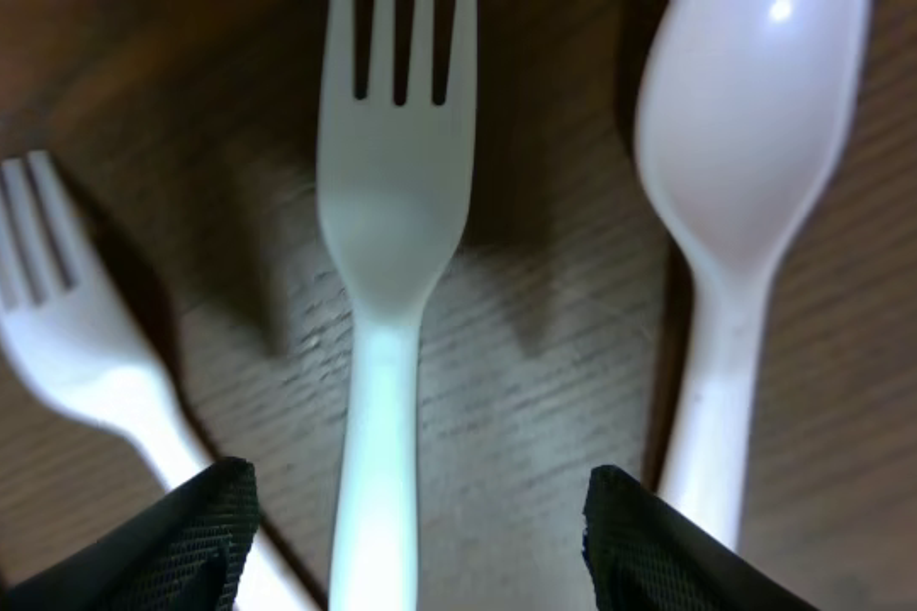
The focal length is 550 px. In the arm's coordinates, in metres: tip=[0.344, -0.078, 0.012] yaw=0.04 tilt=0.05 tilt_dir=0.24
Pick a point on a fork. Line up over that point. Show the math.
Fork: at (85, 362)
Going straight down, the gripper lands at: (412, 426)
Error right in the picture: about -0.063 m
Error up in the picture: about 0.017 m
Picture right, in the arm's axes = (cos(yaw), sin(yaw)) = (cos(0.04), sin(0.04)) = (0.999, 0.040)
Picture up, in the arm's axes = (-sin(yaw), cos(yaw)) = (-0.040, 0.999)
Move = error right * picture right + error up * picture up = -0.063 * (0.999, 0.040) + 0.017 * (-0.040, 0.999) = (-0.064, 0.014) m
New position = tip + move = (0.344, -0.078) + (-0.064, 0.014) = (0.280, -0.064) m
Distance to move = sqrt((-0.064)^2 + 0.014^2) = 0.066 m
Lined up to begin with (within 0.02 m)? 0.066 >= 0.02, so no
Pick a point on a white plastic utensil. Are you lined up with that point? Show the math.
White plastic utensil: at (753, 68)
Going straight down, the gripper lands at: (412, 426)
Error right in the picture: about 0.053 m
Error up in the picture: about 0.070 m
Picture right, in the arm's axes = (cos(yaw), sin(yaw)) = (cos(0.04), sin(0.04)) = (0.999, 0.040)
Picture up, in the arm's axes = (-sin(yaw), cos(yaw)) = (-0.040, 0.999)
Move = error right * picture right + error up * picture up = 0.053 * (0.999, 0.040) + 0.070 * (-0.040, 0.999) = (0.050, 0.072) m
New position = tip + move = (0.344, -0.078) + (0.050, 0.072) = (0.394, -0.006) m
Distance to move = sqrt(0.050^2 + 0.072^2) = 0.088 m
Lined up (within 0.02 m)? 0.088 >= 0.02, so no
